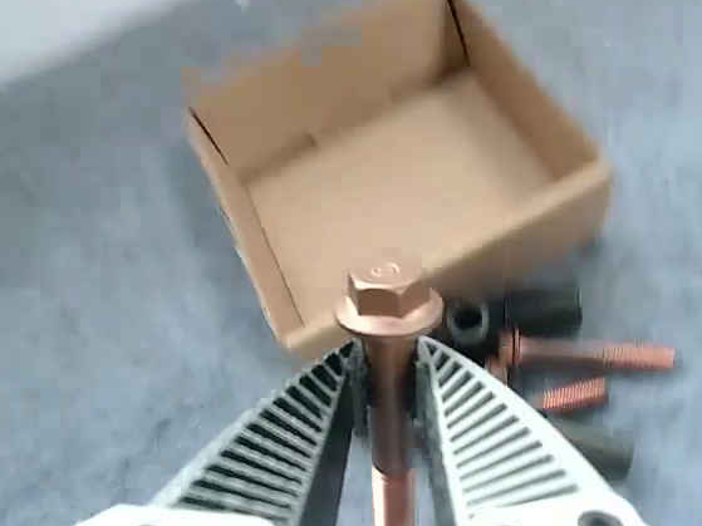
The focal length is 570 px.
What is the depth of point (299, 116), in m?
0.315
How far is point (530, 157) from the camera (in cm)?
29.7
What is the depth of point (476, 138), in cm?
31.1
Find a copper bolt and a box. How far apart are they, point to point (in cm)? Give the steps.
Copper bolt: at (392, 450), depth ~ 13.0 cm
Box: at (251, 236), depth ~ 28.2 cm
Difference across the image ~ 9.2 cm
Depth difference = 28.2 - 13.0 = 15.2 cm
Straight-line distance = sqrt(difference across the image**2 + depth difference**2) = sqrt(9.2**2 + 15.2**2) = 17.8 cm
